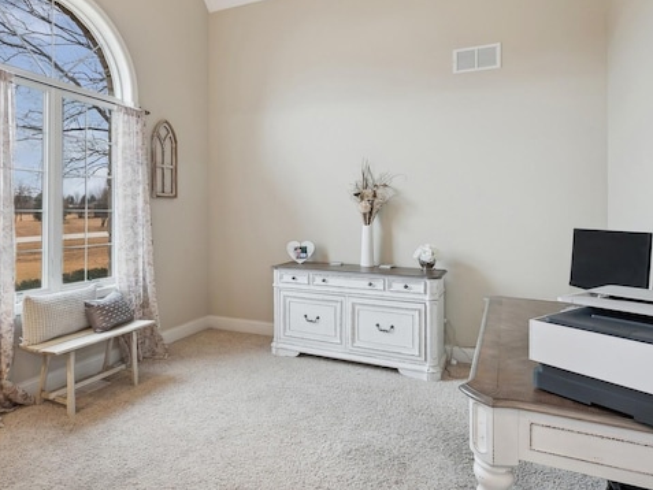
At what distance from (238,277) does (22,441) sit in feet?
8.36

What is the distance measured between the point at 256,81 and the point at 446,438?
3624mm

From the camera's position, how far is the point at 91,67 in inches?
131

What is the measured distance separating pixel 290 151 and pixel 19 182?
2344mm

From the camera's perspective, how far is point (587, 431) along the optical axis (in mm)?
1055

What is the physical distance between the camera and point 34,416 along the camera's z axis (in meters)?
2.46

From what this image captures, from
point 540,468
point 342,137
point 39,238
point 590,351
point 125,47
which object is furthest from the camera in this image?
point 342,137

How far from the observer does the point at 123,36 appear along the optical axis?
3.49m

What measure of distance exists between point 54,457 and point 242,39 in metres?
4.01

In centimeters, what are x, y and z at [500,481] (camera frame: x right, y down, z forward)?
(42, 59, 112)

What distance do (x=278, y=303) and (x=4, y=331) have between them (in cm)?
206

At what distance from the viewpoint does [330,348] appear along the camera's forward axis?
3681mm

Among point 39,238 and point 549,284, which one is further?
point 549,284

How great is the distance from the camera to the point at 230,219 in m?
4.55

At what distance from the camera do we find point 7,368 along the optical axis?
2.48m

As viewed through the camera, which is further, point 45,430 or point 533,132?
point 533,132

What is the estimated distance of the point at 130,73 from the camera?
3.52 m

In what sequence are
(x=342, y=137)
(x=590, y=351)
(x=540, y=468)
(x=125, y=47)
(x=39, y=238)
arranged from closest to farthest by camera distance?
(x=590, y=351), (x=540, y=468), (x=39, y=238), (x=125, y=47), (x=342, y=137)

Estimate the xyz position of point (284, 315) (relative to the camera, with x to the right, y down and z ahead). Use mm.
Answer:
(-384, 621, 3842)

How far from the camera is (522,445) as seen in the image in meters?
1.10

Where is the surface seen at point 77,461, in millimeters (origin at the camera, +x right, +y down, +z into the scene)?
(-1231, 1071, 2038)

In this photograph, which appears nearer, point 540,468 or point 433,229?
point 540,468

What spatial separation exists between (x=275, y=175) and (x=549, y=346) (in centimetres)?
351
